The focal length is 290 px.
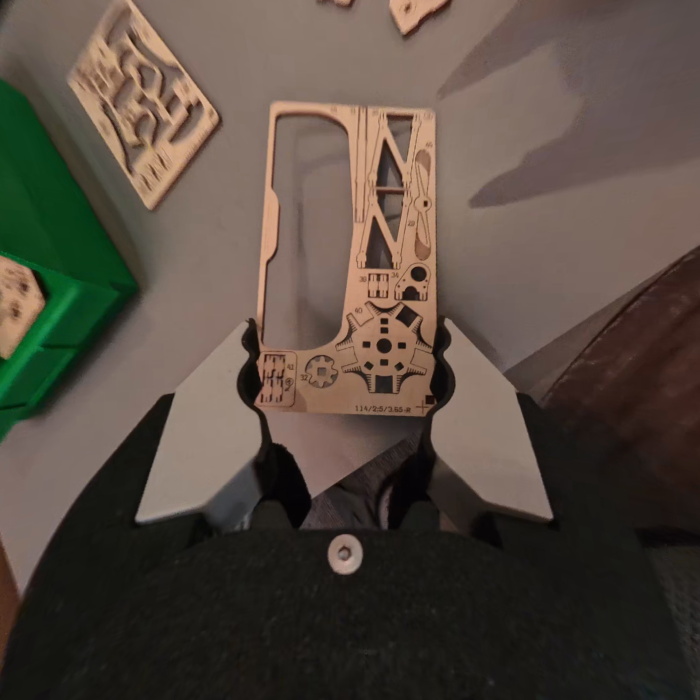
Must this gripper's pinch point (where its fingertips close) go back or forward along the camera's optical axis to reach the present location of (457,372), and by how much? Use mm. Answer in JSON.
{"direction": "back", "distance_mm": 54}

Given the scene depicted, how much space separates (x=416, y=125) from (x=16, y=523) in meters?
0.491

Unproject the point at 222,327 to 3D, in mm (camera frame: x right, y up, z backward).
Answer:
(-91, 16, -211)

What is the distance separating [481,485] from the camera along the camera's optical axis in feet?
0.211

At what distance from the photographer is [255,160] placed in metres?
0.204

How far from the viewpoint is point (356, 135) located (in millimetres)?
160

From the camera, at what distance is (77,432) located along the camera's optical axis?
264mm

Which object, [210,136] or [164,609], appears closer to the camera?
[164,609]

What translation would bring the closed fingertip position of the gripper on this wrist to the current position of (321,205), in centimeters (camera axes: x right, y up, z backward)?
(-1.8, 7.7, -3.4)

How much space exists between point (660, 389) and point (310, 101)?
26.2 cm

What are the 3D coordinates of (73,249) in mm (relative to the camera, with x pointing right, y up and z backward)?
(-190, 69, -201)

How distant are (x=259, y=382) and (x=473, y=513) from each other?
0.276 feet

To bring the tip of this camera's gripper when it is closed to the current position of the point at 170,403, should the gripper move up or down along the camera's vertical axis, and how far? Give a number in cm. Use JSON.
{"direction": "down", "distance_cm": 3.0}

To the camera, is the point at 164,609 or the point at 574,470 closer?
the point at 164,609

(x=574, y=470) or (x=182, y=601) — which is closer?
(x=182, y=601)

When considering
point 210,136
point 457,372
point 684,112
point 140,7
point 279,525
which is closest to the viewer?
point 279,525

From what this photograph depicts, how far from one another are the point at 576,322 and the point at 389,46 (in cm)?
19.0

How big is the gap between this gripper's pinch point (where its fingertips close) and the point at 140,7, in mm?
331

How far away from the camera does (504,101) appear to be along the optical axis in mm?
153

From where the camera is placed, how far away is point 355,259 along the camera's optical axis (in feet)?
0.488

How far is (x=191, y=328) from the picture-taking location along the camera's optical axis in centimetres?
22.1

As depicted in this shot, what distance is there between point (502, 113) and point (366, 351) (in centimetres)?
14.3

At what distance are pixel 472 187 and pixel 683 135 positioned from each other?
86mm

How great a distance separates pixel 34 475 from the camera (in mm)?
284

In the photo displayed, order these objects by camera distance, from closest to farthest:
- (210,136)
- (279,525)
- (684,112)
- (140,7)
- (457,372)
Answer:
(279,525) → (457,372) → (684,112) → (210,136) → (140,7)

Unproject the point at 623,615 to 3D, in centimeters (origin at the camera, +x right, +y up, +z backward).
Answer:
(4.3, -4.2, -4.6)

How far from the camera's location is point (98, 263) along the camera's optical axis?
0.215m
